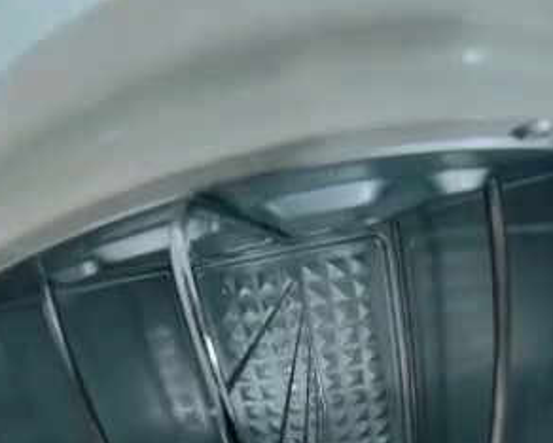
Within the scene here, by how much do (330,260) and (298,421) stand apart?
0.19 m

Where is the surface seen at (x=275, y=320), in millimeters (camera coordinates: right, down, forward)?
(-2, 102, 283)

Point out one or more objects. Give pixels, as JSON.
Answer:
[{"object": "wire rack", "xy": [203, 326]}]

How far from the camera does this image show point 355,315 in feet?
0.91

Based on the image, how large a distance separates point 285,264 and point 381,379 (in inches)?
6.62

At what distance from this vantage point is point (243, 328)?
28.3 cm

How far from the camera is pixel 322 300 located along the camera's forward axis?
11.04 inches

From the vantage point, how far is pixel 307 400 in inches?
10.56

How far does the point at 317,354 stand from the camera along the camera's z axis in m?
0.27

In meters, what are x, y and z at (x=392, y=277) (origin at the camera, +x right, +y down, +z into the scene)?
(0.119, 0.053, 0.274)

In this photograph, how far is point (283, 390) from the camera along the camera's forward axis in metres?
0.27

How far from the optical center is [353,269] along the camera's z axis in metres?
0.28

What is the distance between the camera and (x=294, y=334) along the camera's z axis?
279mm
